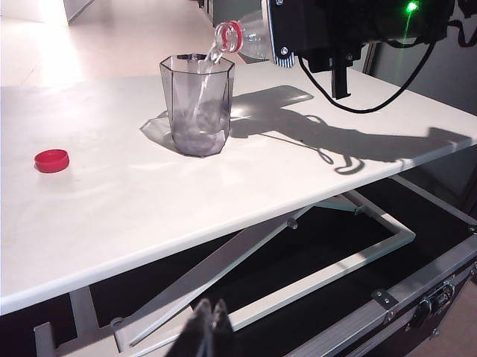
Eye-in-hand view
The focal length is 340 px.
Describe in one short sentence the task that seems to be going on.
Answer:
A robot is pouring clear liquid from a bottle into a cup.
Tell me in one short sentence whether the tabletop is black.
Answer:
No, the tabletop is white.
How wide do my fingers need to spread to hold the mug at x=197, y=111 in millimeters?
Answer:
roughly 72 millimetres
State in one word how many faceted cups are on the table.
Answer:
One
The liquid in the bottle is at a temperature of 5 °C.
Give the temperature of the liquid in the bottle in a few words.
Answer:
5 °C
